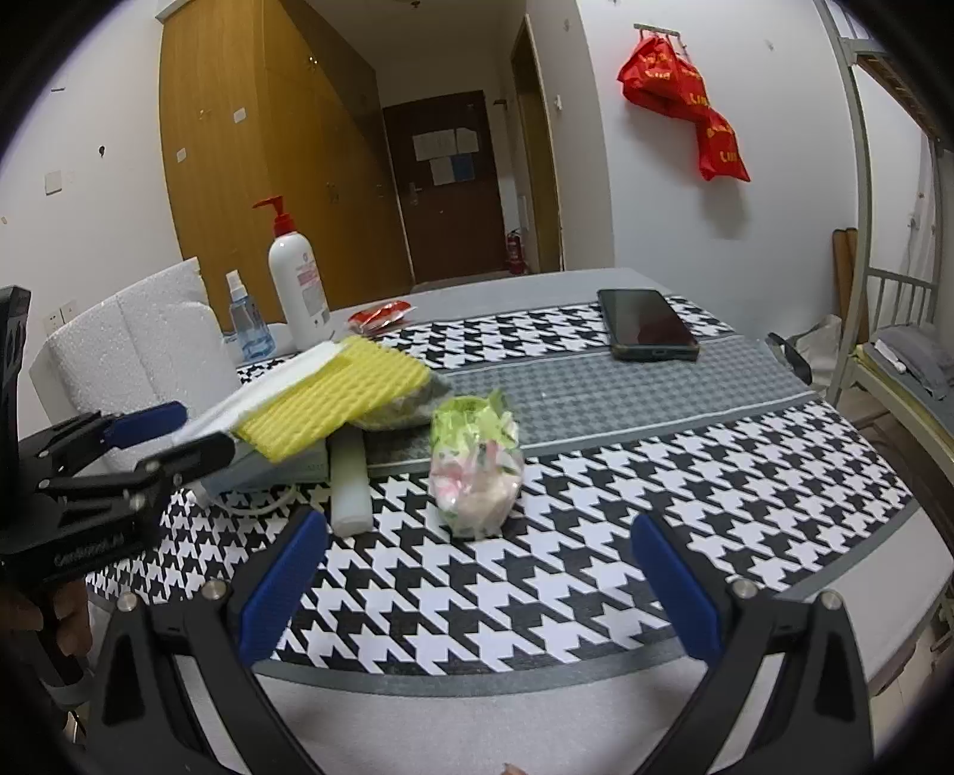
In image terms, the vertical direction the green-and-pink plastic packet must move to reach the small spray bottle is up.
In order to be centred horizontally, the small spray bottle would have to be shifted to the right.
Seen from the camera, the offset of the black phone at pixel [646, 322] from the green-and-pink plastic packet at pixel [477, 470] is 0.157 m to the right, 0.107 m up and 0.149 m forward.
Pushing the small spray bottle to the green-and-pink plastic packet moves it, in depth from the camera, closer
